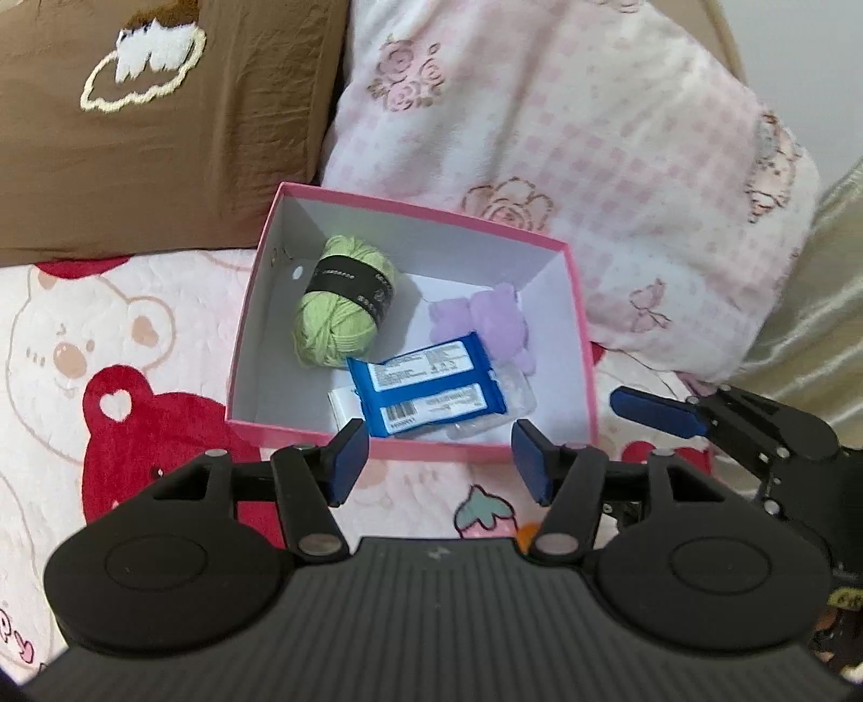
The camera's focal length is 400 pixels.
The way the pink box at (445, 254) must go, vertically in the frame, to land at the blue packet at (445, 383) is down.
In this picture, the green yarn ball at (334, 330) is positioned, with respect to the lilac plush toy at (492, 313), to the left.
